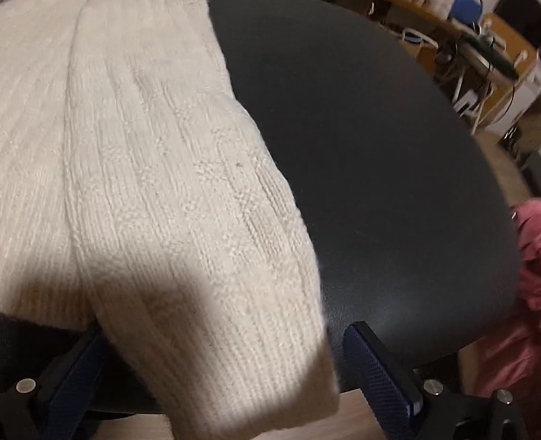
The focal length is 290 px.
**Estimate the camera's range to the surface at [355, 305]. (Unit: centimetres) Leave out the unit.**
15.7

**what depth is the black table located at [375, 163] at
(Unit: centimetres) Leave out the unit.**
22.4

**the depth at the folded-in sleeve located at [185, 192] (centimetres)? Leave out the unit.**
13.1

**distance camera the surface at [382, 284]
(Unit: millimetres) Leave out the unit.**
171

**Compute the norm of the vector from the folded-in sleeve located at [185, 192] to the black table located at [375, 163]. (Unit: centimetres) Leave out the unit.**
15.9

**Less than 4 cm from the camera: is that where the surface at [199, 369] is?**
No.

